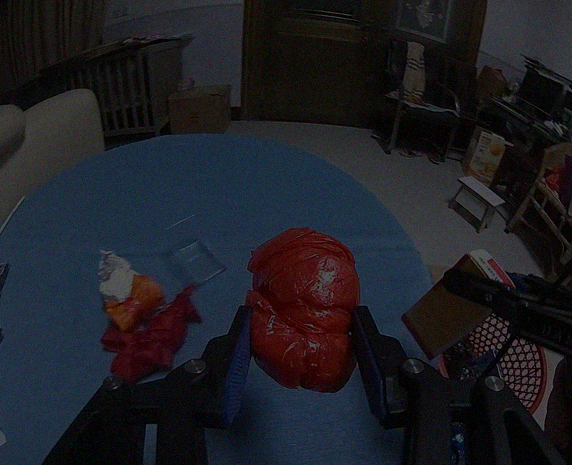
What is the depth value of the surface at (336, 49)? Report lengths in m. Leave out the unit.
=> 2.094
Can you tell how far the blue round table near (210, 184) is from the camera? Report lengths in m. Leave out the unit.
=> 0.503
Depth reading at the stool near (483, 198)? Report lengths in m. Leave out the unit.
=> 1.347
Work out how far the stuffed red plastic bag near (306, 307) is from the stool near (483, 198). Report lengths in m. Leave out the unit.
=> 1.705
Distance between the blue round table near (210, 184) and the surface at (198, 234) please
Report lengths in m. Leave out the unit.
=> 0.141
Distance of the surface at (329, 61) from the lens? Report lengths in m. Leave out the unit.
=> 2.174
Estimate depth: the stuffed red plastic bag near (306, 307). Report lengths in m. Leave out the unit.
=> 0.110
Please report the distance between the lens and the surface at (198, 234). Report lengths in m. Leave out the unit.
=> 0.396
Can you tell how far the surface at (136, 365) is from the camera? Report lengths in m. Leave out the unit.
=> 0.218
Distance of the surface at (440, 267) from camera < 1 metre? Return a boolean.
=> True
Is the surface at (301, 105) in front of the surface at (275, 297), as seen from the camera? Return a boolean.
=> False
